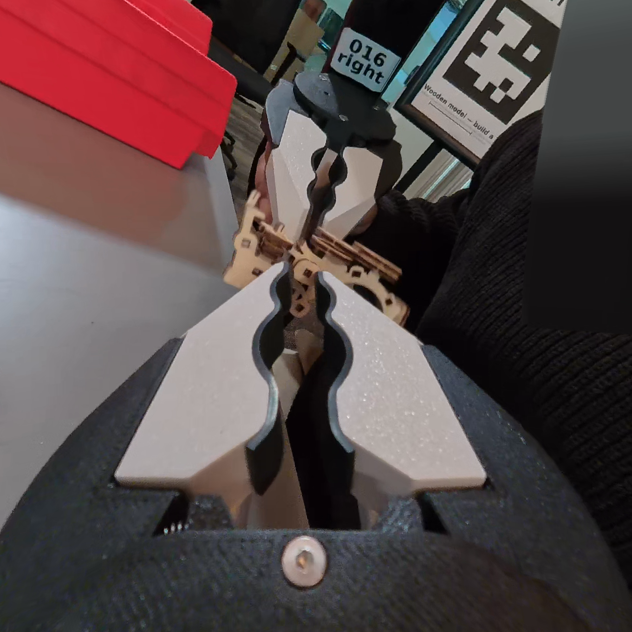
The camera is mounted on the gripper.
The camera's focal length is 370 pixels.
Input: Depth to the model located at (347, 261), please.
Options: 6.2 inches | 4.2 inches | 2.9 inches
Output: 6.2 inches
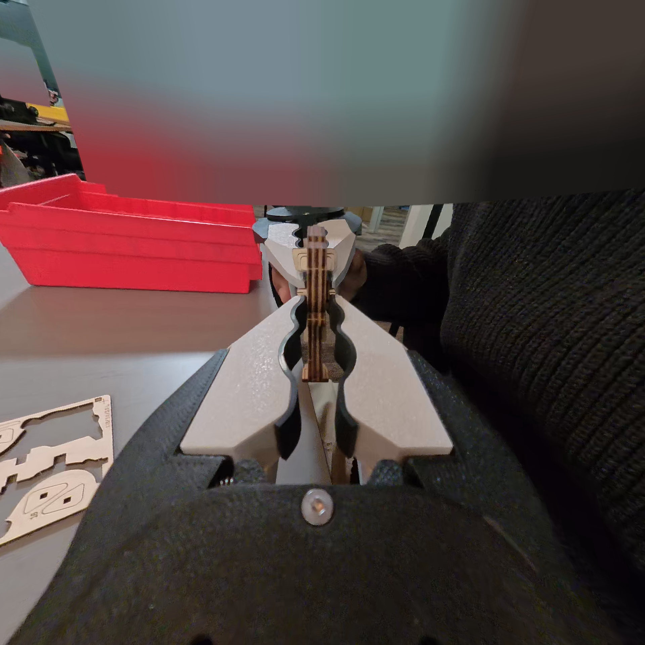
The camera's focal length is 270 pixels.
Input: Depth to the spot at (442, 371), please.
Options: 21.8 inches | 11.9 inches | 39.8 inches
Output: 11.9 inches
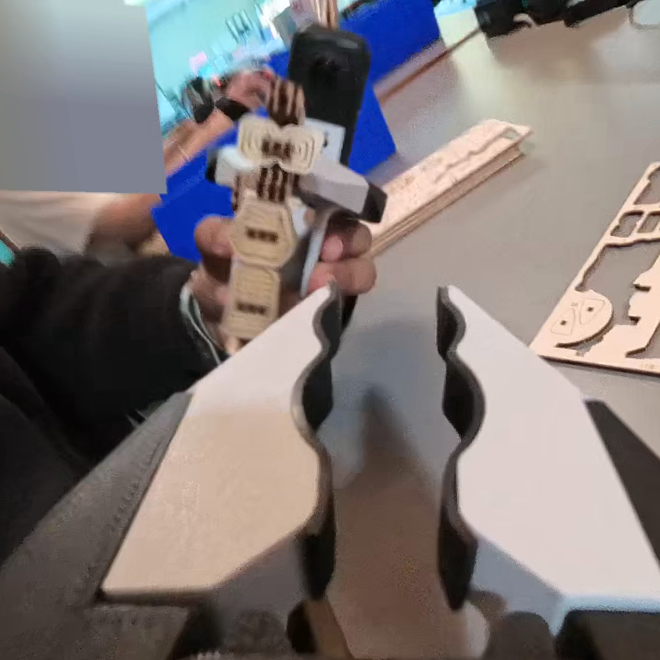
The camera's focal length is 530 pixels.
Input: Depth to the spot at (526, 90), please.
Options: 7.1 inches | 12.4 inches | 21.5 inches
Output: 21.5 inches
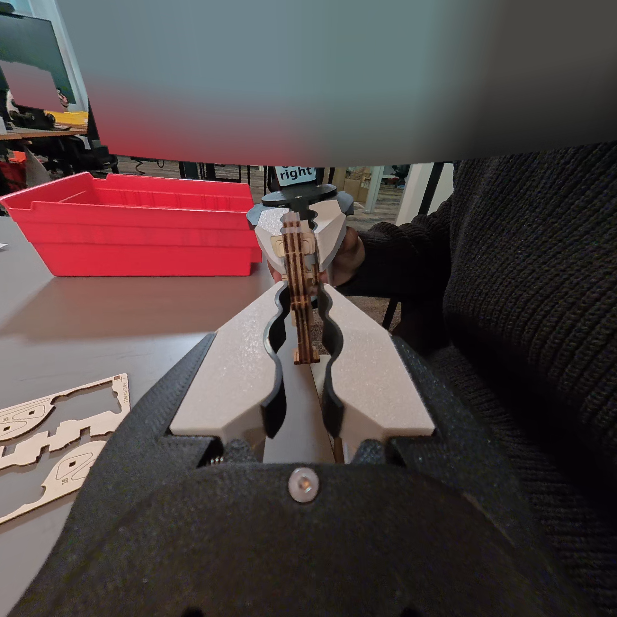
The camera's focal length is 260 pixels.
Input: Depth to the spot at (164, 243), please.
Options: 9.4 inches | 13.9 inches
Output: 13.9 inches
